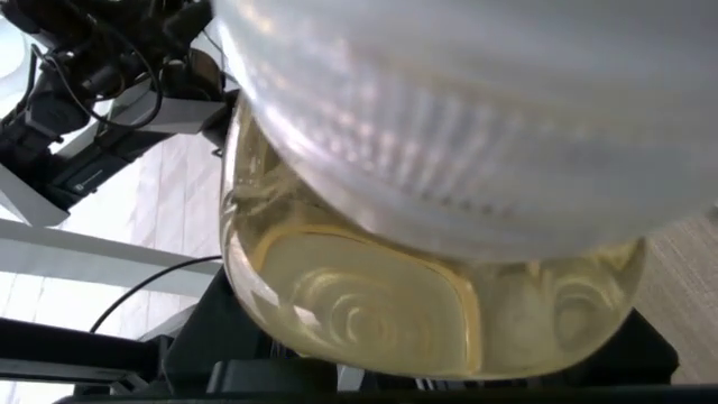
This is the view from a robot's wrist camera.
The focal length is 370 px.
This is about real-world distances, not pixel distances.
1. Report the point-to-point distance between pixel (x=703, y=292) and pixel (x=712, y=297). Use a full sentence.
Between pixel (x=703, y=292) and pixel (x=712, y=297), the distance is 0.6cm.
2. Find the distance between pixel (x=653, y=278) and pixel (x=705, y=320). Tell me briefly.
Straight-line distance, pixel (x=653, y=278) to pixel (x=705, y=320): 4.0cm.
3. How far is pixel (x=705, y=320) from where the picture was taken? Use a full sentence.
Seen from the camera, pixel (x=705, y=320) lies at a depth of 26.8cm.
